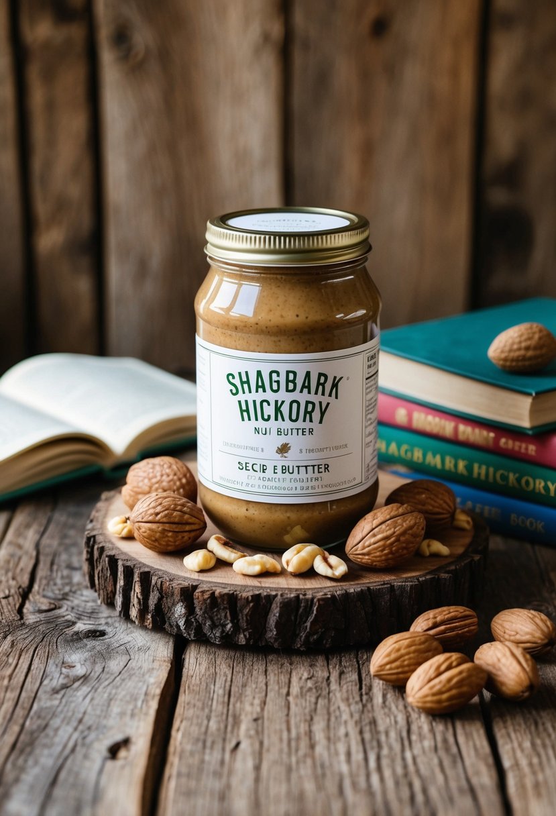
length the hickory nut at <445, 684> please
3.2 cm or so.
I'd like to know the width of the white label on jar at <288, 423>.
roughly 7.6 cm
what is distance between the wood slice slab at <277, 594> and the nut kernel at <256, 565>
Straight line: 2.1 cm.
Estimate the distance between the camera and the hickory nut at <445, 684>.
The hickory nut at <445, 684> sits about 56.8 cm away.
